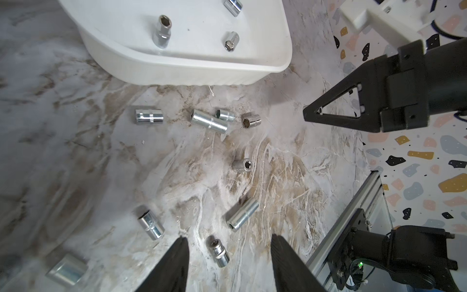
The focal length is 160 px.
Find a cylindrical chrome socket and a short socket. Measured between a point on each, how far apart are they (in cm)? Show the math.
Cylindrical chrome socket: at (250, 206), depth ≈ 22.0 cm
Short socket: at (232, 40), depth ≈ 24.0 cm
Difference in the image plane ≈ 22.3 cm
Depth difference = 24.0 − 22.0 = 2.0 cm
Distance = √(difference in the image plane² + depth difference²) = √(22.3² + 2.0²) = 22.4 cm
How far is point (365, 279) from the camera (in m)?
0.393
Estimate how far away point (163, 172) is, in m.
0.178
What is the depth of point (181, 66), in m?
0.134
